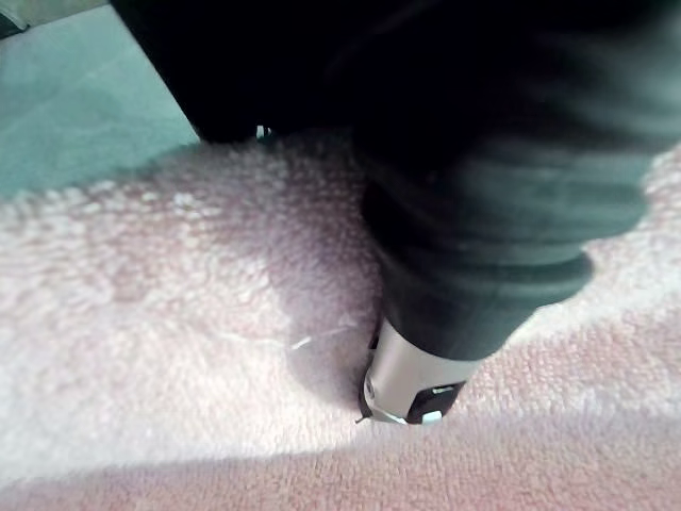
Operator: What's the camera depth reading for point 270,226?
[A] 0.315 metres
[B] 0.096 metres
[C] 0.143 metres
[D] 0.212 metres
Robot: B
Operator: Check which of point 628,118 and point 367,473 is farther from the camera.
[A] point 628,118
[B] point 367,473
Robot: B
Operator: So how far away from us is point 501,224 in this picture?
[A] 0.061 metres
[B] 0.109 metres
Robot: A
